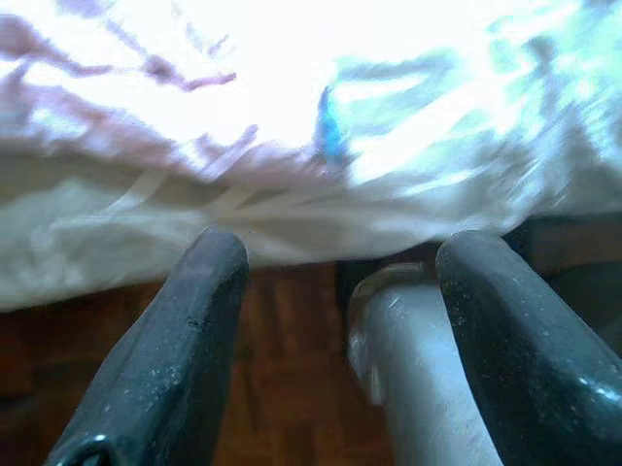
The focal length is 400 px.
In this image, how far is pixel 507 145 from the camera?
16.5cm

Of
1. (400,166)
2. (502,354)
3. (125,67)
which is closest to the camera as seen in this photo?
(502,354)

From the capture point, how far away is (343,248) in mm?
194

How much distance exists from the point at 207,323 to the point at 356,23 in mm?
127

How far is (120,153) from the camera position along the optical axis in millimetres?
151

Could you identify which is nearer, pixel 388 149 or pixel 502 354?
pixel 502 354

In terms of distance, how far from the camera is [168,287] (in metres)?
0.07

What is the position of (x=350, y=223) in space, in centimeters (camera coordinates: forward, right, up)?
(18.1, 1.7, 0.3)

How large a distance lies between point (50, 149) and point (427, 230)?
166 mm

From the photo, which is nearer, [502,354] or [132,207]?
[502,354]

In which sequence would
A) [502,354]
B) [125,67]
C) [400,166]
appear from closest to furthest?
[502,354]
[125,67]
[400,166]

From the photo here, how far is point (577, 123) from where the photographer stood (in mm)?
167

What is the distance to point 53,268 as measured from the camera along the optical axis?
0.20 metres

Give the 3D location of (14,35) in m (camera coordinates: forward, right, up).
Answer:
(0.134, -0.102, 0.067)

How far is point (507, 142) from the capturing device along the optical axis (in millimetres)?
164

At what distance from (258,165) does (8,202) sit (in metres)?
0.12

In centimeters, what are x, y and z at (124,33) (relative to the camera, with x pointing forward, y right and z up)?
(13.8, -6.7, 7.0)

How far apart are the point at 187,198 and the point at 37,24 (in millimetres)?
79

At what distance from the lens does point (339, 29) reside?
143 mm

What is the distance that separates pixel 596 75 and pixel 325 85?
11.1 cm

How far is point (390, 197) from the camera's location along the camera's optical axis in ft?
0.56

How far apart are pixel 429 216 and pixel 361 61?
76 millimetres
